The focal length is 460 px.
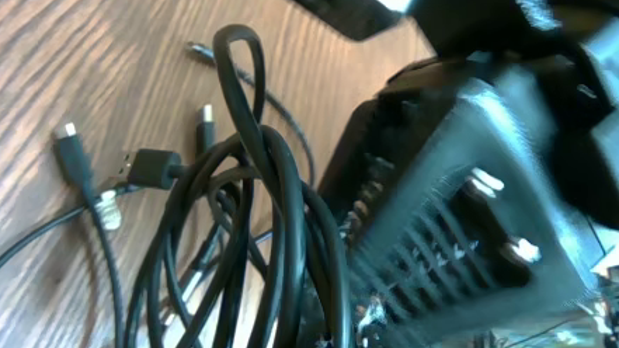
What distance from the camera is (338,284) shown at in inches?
3.57

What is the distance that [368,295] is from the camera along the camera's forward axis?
11.4 cm

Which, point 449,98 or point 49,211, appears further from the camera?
point 49,211

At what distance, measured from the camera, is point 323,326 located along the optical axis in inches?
3.45

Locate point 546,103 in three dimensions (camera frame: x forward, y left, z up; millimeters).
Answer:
(104, -57, 17)

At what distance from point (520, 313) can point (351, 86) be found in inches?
15.41

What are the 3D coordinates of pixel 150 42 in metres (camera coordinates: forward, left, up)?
(0.313, 0.104, 0.087)

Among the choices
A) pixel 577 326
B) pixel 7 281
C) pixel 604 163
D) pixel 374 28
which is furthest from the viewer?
pixel 577 326

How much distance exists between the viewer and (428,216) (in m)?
0.109

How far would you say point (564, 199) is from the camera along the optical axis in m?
0.109

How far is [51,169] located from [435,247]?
216 millimetres

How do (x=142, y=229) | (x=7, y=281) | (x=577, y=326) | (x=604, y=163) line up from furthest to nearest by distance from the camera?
(x=577, y=326)
(x=142, y=229)
(x=7, y=281)
(x=604, y=163)

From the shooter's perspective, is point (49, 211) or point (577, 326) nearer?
point (49, 211)

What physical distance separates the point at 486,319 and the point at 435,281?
0.017 m

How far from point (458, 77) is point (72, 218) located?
0.219 metres

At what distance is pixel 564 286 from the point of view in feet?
0.364

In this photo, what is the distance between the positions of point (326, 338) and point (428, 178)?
44 mm

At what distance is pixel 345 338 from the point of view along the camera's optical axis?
0.080 metres

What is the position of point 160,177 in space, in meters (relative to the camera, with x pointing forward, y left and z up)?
(0.260, 0.081, -0.002)

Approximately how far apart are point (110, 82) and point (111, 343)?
150 mm

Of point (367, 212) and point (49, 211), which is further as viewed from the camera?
point (49, 211)

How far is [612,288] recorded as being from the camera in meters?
1.243

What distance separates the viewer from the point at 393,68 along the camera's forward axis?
1.853ft
